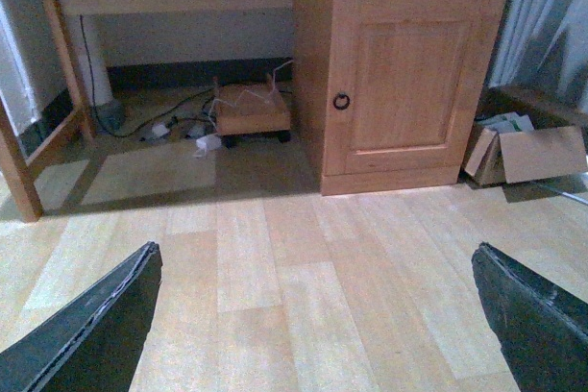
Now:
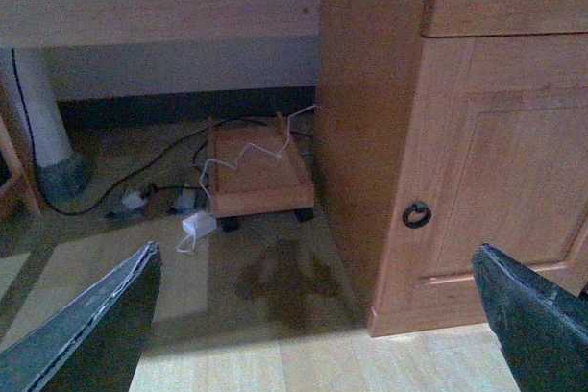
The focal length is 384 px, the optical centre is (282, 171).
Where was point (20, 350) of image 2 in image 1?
on the gripper
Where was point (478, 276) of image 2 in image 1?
on the gripper
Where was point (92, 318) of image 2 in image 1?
on the gripper
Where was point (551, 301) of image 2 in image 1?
on the gripper
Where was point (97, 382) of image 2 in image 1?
on the gripper
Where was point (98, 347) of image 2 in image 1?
on the gripper
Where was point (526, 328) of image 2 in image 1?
on the gripper
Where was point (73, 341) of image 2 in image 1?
on the gripper
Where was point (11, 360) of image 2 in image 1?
on the gripper
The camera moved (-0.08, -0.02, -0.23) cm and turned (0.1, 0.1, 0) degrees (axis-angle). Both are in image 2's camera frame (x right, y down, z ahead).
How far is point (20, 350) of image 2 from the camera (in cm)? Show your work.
Same point in image 1: it moves with the camera, so can't triangulate
Estimated depth ≈ 6.5 cm
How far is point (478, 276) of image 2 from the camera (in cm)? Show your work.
Same point in image 1: it moves with the camera, so can't triangulate
Estimated depth ≈ 9.9 cm
